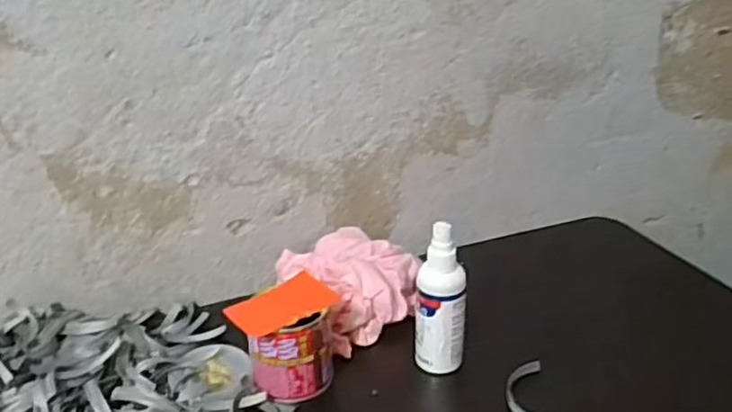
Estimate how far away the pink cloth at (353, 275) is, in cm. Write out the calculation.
Opposite edges: (288, 249), (367, 346)
Physical span ≈ 11.6 cm
Apparent span = √((367 - 288)² + (346 - 249)²) = 125 px
Focal length ≈ 660 px
Distance = focal length × physical span / apparent span = 660 × 11.6 / 125 = 61.2 cm
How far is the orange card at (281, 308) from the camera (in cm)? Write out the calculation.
Opposite edges: (238, 328), (327, 285)
Physical span ≈ 7.8 cm
Apparent span = √((327 - 238)² + (328 - 285)²) = 99 px
Distance = focal length × physical span / apparent span = 660 × 7.8 / 99 = 52.0 cm
